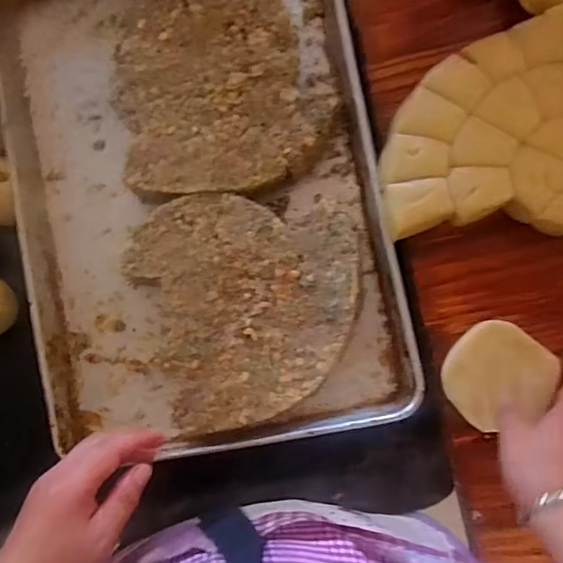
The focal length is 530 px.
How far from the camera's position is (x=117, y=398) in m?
0.598

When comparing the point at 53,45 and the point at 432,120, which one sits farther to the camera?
the point at 53,45

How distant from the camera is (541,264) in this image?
59.8cm

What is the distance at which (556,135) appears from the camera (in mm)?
560

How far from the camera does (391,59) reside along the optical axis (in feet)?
2.080

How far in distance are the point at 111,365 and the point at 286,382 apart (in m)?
0.212

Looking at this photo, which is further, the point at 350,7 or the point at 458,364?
the point at 350,7

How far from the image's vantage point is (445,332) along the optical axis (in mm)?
566

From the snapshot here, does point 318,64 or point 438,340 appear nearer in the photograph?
point 438,340

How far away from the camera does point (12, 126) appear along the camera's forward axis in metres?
0.590

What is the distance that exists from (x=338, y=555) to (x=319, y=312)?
27.0 cm

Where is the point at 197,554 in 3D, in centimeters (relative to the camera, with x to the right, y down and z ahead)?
(-5.9, 18.9, 33.9)

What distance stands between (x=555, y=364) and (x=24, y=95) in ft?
2.182

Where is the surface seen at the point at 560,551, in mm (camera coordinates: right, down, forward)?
(206, 204, 402)

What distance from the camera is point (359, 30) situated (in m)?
0.637

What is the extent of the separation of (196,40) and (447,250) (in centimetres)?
35.9

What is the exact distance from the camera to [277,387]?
1.793ft

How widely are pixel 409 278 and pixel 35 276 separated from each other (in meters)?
0.417

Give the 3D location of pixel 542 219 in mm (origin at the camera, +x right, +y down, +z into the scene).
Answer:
(249, -55, 561)

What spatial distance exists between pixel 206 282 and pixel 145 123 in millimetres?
194

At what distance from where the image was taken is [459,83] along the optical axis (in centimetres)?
57.4
